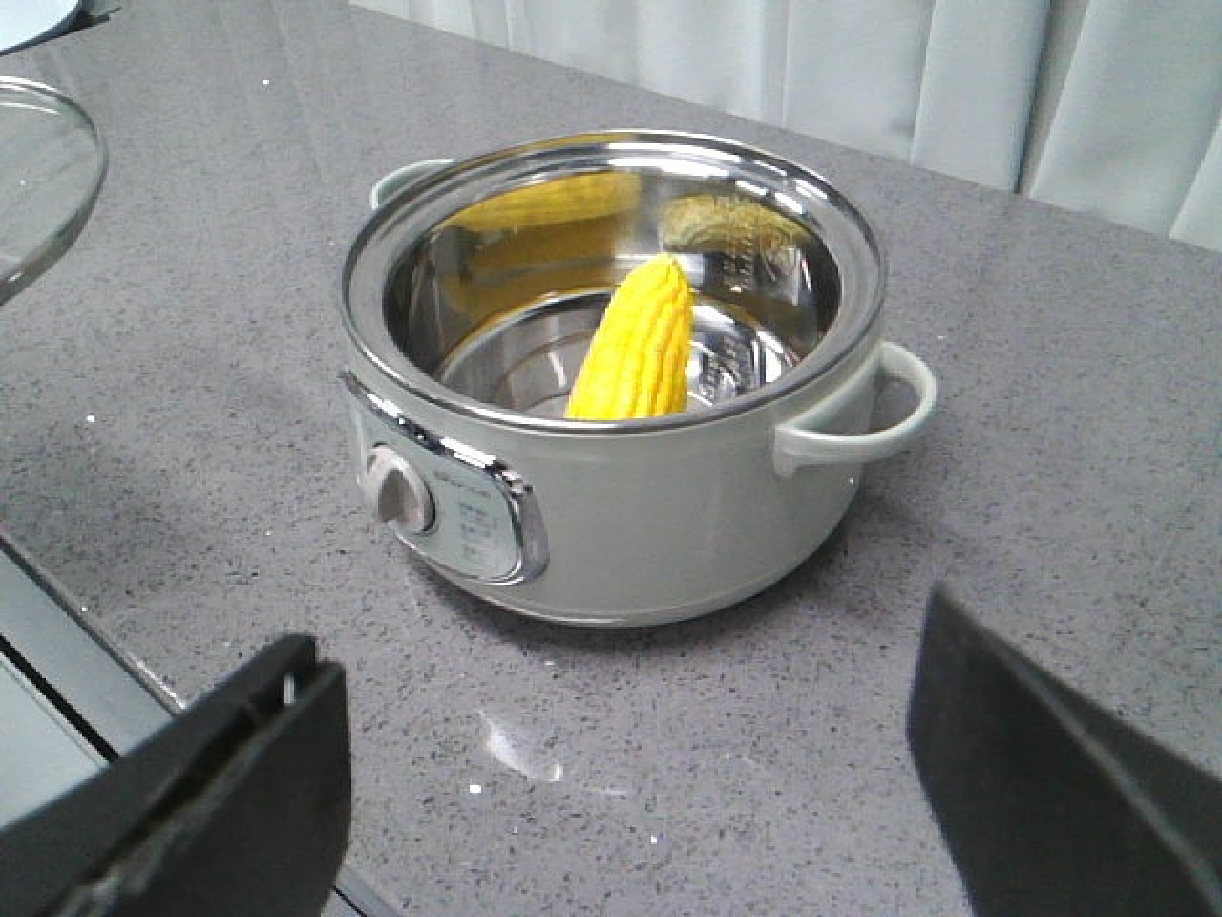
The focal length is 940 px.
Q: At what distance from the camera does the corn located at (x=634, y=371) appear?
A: Its depth is about 41.9cm.
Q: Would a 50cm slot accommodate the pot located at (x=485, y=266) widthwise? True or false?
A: True.
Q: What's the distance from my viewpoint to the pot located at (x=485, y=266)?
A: 49.2cm from the camera.
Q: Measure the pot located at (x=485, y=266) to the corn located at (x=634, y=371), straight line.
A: I get 12.2cm.
